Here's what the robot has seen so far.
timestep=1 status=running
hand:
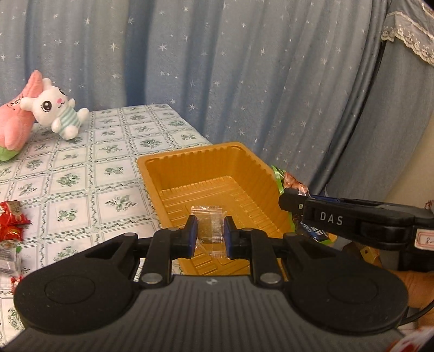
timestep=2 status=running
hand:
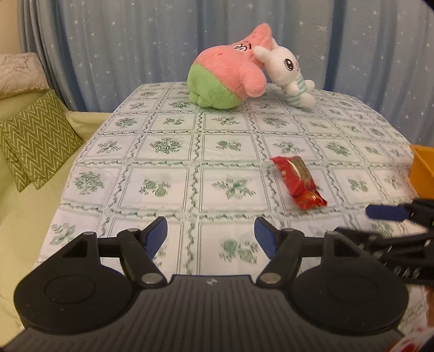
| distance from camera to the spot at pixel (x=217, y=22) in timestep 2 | 25 inches |
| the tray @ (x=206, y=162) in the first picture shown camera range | 16 inches |
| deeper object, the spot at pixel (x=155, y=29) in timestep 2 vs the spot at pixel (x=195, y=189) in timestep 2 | the spot at pixel (x=155, y=29) in timestep 2 |
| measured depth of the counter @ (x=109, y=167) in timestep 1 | 15 inches |
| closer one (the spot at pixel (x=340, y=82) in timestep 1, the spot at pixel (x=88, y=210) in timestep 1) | the spot at pixel (x=88, y=210) in timestep 1 |
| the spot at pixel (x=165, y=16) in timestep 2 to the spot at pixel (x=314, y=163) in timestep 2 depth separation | 12 inches |
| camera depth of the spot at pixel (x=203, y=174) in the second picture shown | 11 inches |
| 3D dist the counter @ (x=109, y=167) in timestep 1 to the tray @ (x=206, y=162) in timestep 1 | 8 inches |
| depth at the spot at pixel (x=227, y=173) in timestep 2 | 11 inches |
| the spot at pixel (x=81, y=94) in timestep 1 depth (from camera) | 25 inches |
